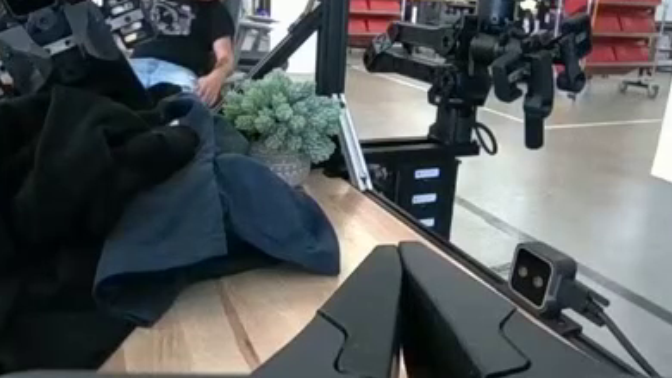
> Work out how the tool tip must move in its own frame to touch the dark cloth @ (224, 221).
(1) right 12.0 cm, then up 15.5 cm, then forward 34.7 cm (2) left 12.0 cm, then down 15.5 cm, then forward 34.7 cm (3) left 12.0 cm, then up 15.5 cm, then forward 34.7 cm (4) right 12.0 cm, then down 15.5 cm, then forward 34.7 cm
(2) left 12.0 cm, then down 15.5 cm, then forward 34.7 cm
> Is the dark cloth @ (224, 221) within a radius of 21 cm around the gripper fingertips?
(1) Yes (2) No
(2) No
